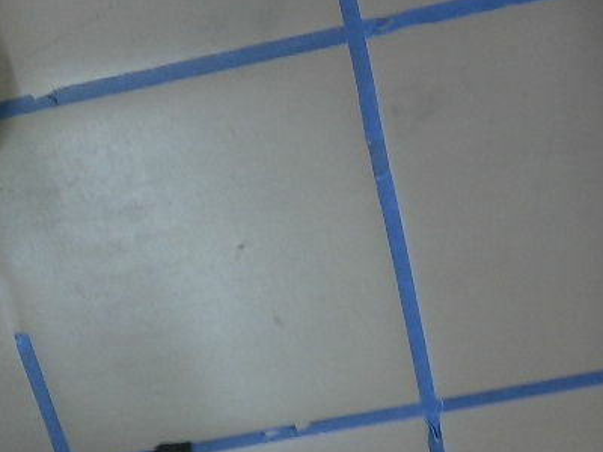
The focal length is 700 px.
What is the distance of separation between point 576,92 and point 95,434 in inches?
14.72

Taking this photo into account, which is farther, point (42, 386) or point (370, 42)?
point (42, 386)

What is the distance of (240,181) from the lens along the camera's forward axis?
41.8 cm

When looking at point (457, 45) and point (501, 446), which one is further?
point (501, 446)

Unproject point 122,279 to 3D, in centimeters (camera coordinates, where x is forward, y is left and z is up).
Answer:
(44.3, 11.0, -3.3)

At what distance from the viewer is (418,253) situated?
421 mm

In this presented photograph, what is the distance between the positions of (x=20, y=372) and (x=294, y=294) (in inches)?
7.36

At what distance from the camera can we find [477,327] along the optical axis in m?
0.432

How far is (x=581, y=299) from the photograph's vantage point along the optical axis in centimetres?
42.0

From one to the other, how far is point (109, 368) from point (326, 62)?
240 millimetres

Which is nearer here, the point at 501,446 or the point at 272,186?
the point at 272,186

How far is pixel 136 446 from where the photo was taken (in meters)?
0.479

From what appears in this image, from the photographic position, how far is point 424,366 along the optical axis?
1.455 feet

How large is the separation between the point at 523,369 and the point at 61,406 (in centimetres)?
30.1

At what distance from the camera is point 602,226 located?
1.330ft

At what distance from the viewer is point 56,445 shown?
484 mm

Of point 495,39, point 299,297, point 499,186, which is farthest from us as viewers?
point 299,297

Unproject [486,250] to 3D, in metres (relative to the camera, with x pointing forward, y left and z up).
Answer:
(0.417, -0.112, -0.015)

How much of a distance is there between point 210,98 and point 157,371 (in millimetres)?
180

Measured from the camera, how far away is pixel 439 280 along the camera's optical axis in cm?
42.5

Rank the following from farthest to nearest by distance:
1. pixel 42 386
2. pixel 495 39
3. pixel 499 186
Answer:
pixel 42 386 > pixel 499 186 > pixel 495 39

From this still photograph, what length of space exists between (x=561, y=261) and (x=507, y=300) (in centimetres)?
4.1

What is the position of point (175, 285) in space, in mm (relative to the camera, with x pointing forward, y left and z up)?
(442, 77, -37)
